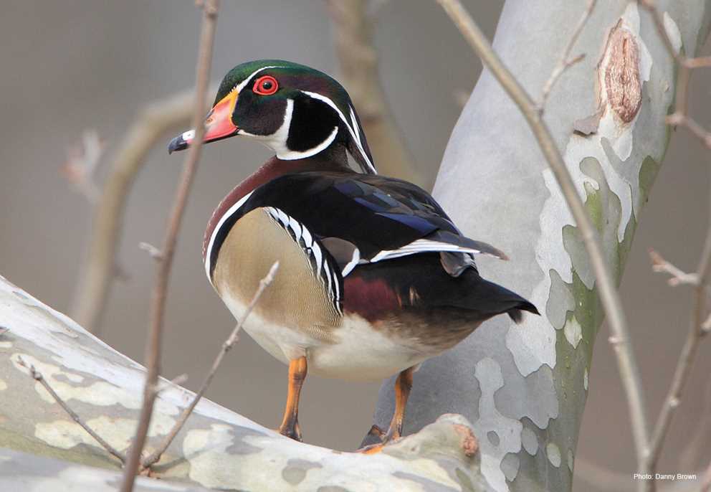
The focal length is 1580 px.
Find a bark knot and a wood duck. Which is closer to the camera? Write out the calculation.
Bark knot: pixel (623, 74), depth ≈ 115.7 cm
Wood duck: pixel (335, 243), depth ≈ 97.3 cm
Comparison: 97.3 < 115.7
Closer: wood duck
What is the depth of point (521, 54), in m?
1.185
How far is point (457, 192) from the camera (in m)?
1.121
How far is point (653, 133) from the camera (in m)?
1.168
